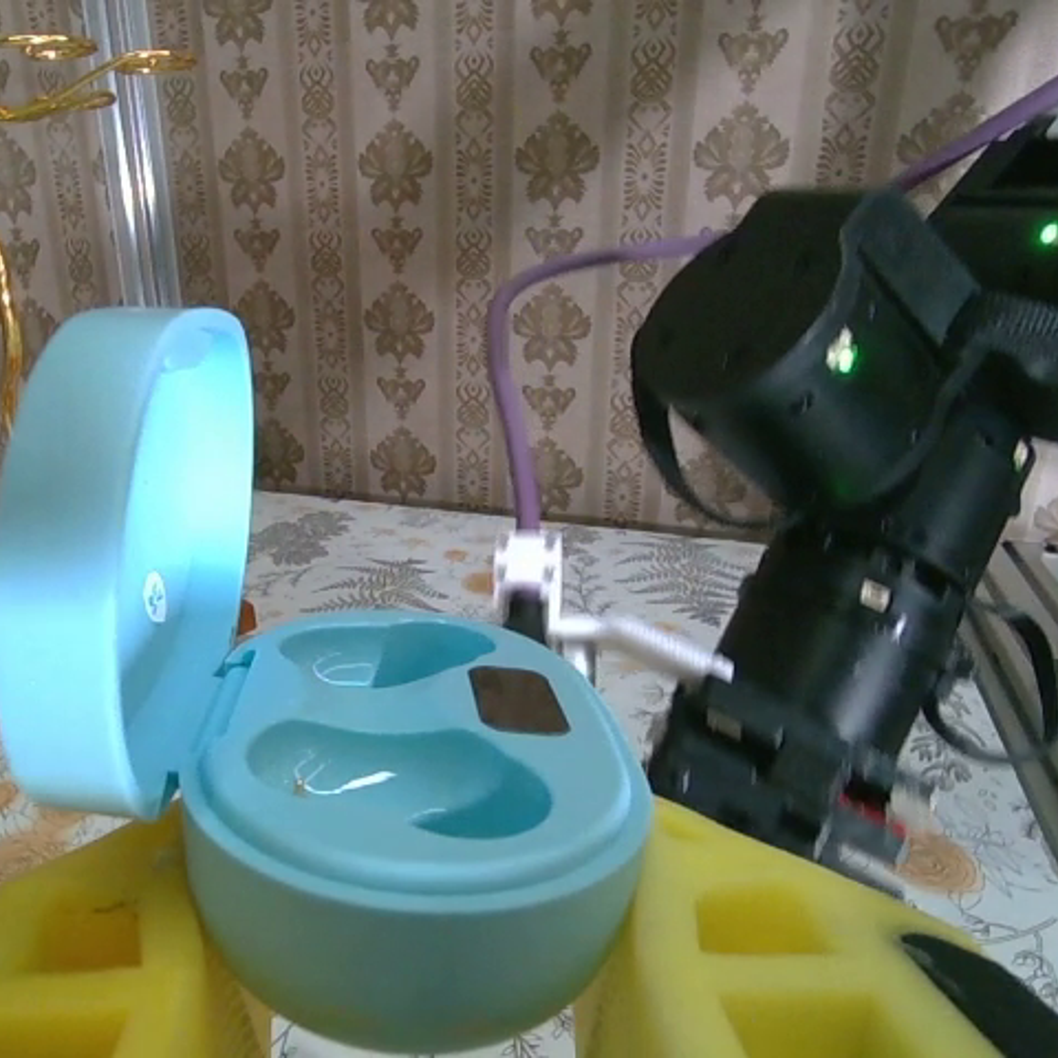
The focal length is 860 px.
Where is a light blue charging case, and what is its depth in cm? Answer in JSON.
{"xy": [415, 865], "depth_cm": 5.6}
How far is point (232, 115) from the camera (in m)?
0.775
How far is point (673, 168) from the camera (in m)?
0.667
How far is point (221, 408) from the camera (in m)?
0.096
